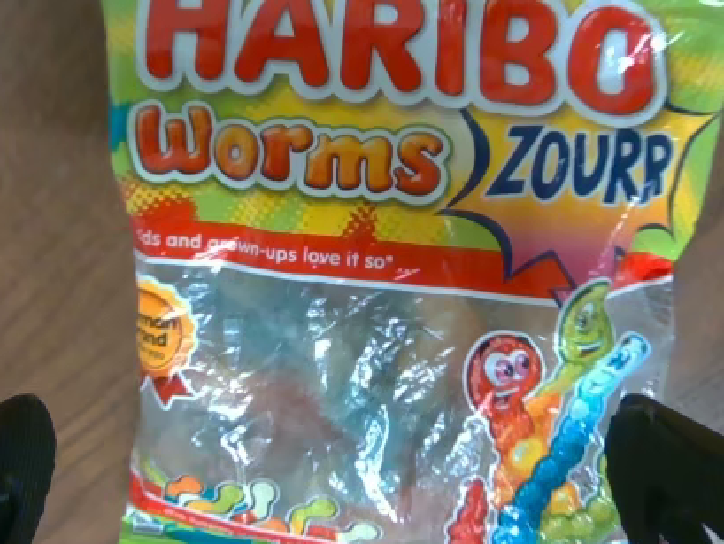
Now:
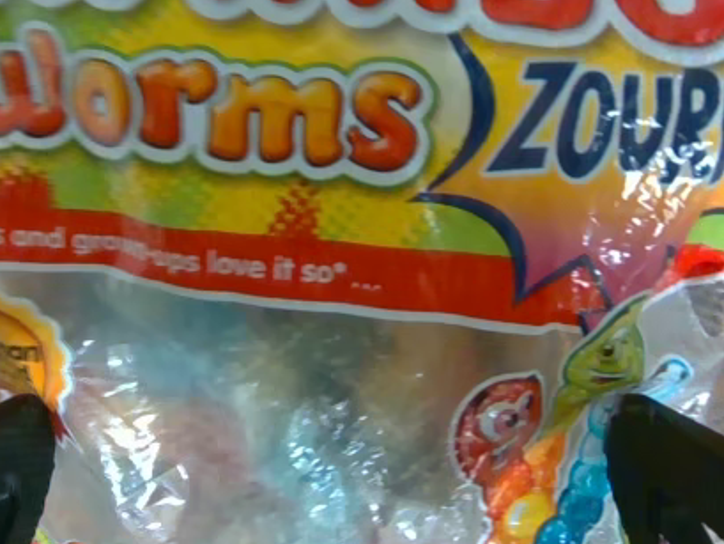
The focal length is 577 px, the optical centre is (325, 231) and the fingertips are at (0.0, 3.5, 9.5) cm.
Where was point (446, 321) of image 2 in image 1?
[460, 294]
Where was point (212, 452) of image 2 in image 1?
[295, 396]
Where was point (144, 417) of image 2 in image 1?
[244, 373]
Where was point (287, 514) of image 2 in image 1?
[350, 440]
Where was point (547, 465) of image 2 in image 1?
[544, 418]
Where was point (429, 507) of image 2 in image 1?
[449, 431]
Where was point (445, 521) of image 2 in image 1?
[462, 446]
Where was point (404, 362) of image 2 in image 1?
[432, 321]
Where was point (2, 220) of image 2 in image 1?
[160, 229]
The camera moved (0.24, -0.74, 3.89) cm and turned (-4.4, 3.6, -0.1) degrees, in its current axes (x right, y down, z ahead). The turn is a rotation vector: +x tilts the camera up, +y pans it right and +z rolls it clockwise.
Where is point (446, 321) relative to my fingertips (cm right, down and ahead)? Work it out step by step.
Same point in image 1: (460, 294)
Lens distortion: small
Without the rotation = (460, 294) rotated by (4.4, -3.6, 0.1) degrees = (422, 249)
Parallax in y = 249 - 321 = -72 px
Pixels from centre = 249 - 231 = 18 px
Depth = (focal length * move down - pixels from centre * move ahead) / parallax = (577 * (-0.74) - 18 * 3.89) / (-72) = (-426.98 - 70.02) / (-72) = -497 / (-72) = 6.9 cm
Right of the camera = (x - centre x) * depth / focal length = (446 - 325) * 6.9 / 577 = 1.4 cm
Down from the camera = (y - centre y) * depth / focal length = (321 - 231) * 6.9 / 577 = 1.1 cm
Offset = (right, down, depth) - fingertips = (1.4, 1.1, 6.9) - (0.0, 3.5, 9.5) = (1.4, -2.4, -2.6) cm
Would closing now pinch that exact spot? no
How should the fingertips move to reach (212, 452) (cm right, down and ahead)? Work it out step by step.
Same point in image 1: (295, 396)
Lens distortion: small
Without the rotation = (295, 396) rotated by (4.4, -3.6, 0.1) degrees = (259, 350)
Parallax in y = 350 - 452 = -102 px
Pixels from centre = 350 - 231 = 119 px
Depth = (focal length * move down - pixels from centre * move ahead) / parallax = (577 * (-0.74) - 119 * 3.89) / (-102) = (-426.98 - 462.91) / (-102) = -889.89 / (-102) = 8.7 cm
Right of the camera = (x - centre x) * depth / focal length = (212 - 325) * 8.7 / 577 = -1.7 cm
Down from the camera = (y - centre y) * depth / focal length = (452 - 231) * 8.7 / 577 = 3.3 cm
Offset = (right, down, depth) - fingertips = (-1.7, 3.3, 8.7) - (0.0, 3.5, 9.5) = (-1.7, -0.2, -0.8) cm
Would closing now pinch that exact spot? yes
